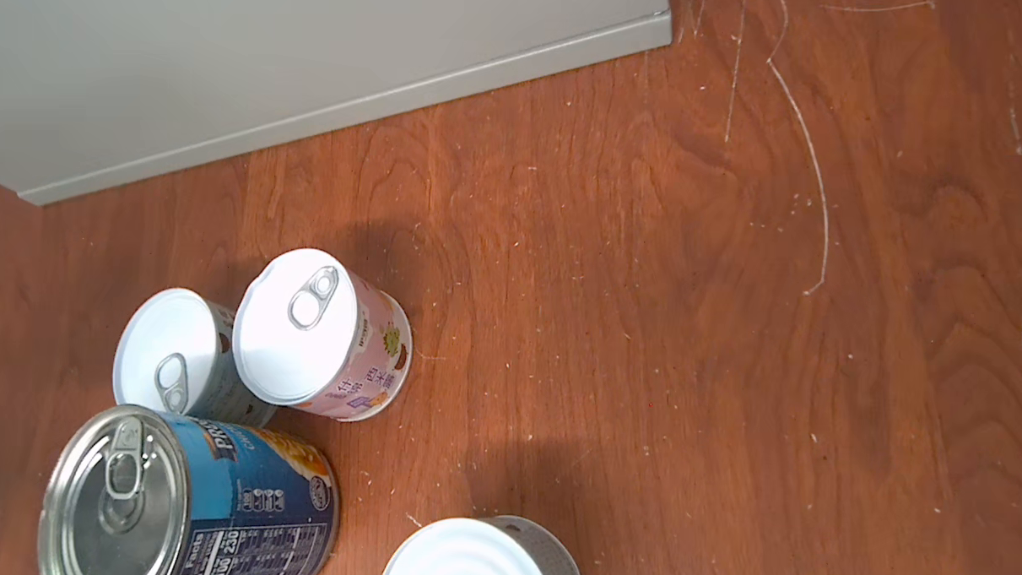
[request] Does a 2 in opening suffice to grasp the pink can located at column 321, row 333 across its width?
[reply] no
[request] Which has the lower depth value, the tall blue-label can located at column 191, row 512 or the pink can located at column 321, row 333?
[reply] tall blue-label can
